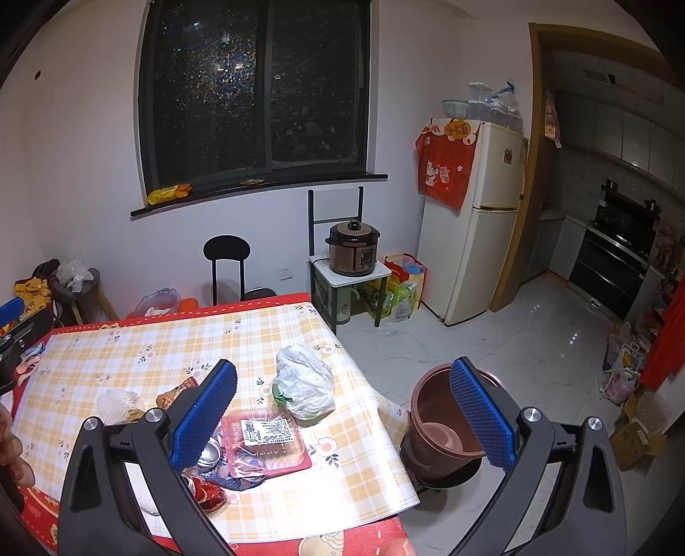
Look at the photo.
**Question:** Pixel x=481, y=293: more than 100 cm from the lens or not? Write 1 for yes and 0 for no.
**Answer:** 1

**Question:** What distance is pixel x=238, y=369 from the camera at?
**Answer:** 54.1 cm

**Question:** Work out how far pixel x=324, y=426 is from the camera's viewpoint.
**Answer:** 42.9 cm

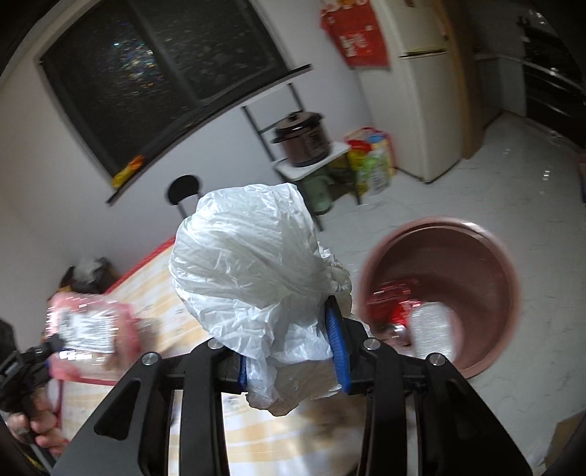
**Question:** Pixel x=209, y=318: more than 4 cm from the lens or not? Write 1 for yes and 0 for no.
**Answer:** 1

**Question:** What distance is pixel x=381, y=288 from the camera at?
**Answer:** 34.5 cm

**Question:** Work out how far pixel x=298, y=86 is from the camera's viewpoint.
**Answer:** 120.4 cm

